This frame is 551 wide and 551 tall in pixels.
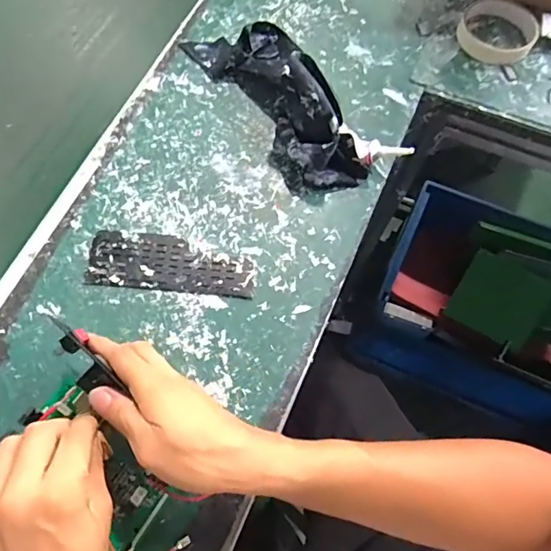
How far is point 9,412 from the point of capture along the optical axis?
0.38 meters

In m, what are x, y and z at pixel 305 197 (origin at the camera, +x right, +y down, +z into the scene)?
(0.029, -0.078, 0.494)

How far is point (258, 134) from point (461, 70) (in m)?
0.25

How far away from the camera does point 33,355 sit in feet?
1.32

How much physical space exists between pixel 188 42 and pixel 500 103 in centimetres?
35.3

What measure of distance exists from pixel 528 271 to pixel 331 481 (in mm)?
881

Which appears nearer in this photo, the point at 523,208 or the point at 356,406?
the point at 356,406

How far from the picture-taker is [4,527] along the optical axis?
0.25 meters

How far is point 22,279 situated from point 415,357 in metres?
0.88

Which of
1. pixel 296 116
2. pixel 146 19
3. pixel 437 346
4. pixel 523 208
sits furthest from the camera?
pixel 523 208

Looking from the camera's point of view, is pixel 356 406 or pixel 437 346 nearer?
pixel 356 406

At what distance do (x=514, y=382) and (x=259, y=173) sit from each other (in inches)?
29.30

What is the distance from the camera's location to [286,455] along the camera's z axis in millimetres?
304

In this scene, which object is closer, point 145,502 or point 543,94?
point 145,502

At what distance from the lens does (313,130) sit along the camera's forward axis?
47.8 centimetres

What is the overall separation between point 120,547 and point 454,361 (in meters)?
0.85

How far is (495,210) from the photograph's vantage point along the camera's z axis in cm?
108.7

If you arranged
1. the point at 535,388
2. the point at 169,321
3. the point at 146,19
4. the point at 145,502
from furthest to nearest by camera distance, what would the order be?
the point at 535,388 → the point at 146,19 → the point at 169,321 → the point at 145,502

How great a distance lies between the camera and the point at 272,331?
0.43 meters

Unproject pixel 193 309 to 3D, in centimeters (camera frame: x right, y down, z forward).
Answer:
(-7.6, 3.1, 43.4)

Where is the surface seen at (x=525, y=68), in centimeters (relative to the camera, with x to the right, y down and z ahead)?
(27.9, -23.2, 58.3)

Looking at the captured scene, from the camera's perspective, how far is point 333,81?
0.56m

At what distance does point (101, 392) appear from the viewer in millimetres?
316
